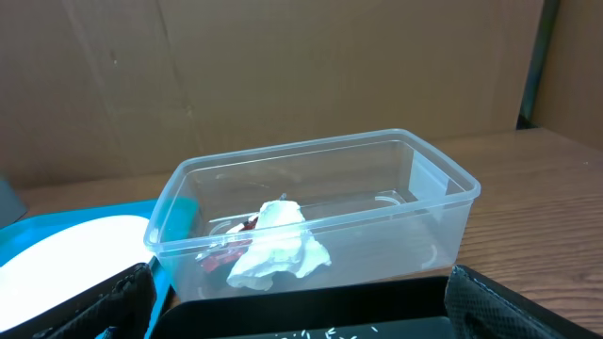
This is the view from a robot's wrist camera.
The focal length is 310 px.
Prompt: How far must the fingertips go to be at the white tissue in millimeters? A rough figure will do. Leave out the unit.
Response: 197

